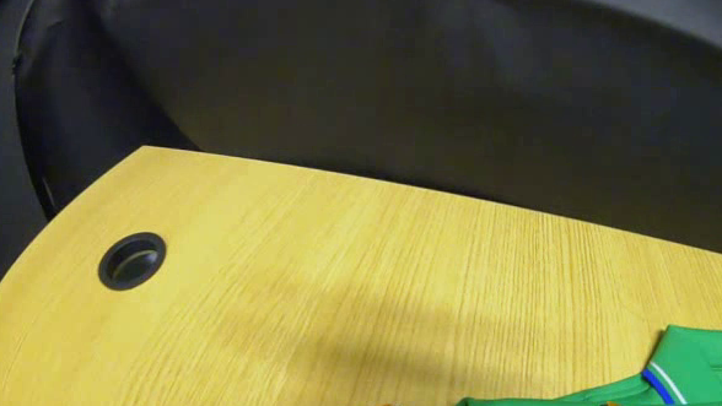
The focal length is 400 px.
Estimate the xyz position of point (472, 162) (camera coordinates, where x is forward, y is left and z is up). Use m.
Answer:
(0.261, -0.075, 0.032)

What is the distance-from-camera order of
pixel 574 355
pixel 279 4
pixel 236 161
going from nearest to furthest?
pixel 574 355, pixel 279 4, pixel 236 161

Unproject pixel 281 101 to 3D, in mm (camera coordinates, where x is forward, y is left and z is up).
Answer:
(282, 63, 85)

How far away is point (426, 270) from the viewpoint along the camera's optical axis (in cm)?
21.5

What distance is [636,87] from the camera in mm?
183

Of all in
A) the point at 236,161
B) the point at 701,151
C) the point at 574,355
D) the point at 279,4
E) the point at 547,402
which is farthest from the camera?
the point at 236,161

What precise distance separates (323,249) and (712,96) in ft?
0.860

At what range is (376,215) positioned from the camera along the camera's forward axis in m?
0.258

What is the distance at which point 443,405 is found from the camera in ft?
0.473

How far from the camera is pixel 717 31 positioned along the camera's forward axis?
13.8 cm

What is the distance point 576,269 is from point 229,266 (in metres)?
0.210

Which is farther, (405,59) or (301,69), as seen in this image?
(301,69)

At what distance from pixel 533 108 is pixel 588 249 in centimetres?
11.2

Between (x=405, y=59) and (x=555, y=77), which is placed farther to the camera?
(x=405, y=59)

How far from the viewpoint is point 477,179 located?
0.878ft

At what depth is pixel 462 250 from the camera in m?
0.227

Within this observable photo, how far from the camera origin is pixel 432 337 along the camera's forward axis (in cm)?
17.5

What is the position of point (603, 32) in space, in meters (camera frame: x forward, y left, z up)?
(0.174, -0.123, 0.118)

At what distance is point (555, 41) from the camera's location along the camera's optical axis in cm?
19.0

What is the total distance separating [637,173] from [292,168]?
0.255 meters

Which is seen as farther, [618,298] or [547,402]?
[618,298]

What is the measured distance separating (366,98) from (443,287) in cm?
14.9

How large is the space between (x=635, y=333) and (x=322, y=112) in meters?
0.260
